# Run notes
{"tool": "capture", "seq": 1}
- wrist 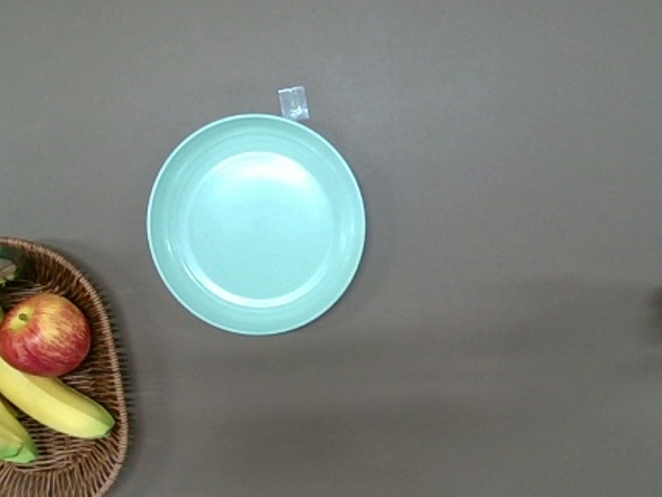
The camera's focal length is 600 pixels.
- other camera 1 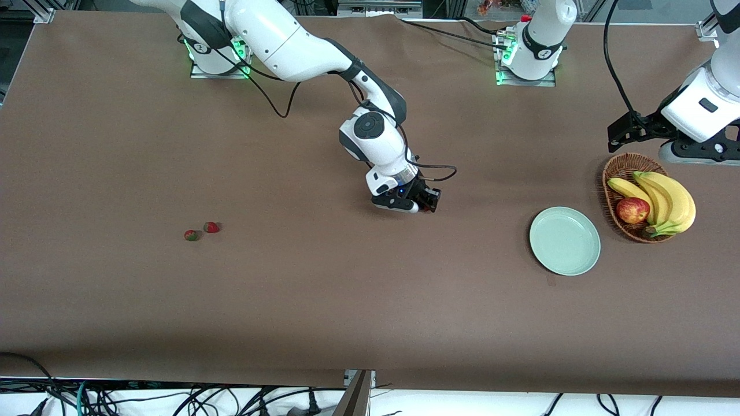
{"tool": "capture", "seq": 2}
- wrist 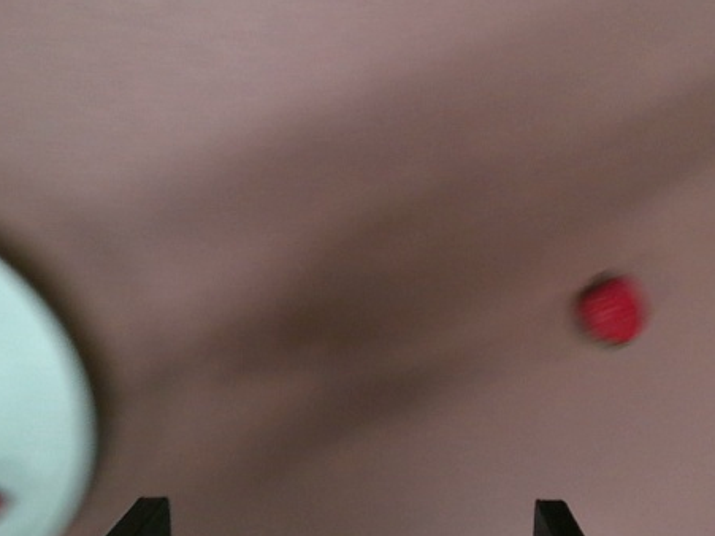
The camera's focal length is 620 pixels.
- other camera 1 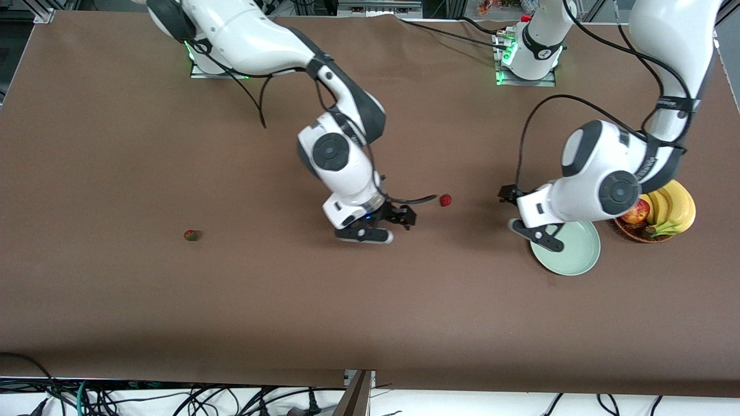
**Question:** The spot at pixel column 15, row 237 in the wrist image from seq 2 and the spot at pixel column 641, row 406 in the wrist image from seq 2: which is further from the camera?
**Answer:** The spot at pixel column 641, row 406 in the wrist image from seq 2

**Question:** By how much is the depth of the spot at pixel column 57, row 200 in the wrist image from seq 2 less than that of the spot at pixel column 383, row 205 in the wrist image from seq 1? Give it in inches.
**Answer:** 11.7 inches

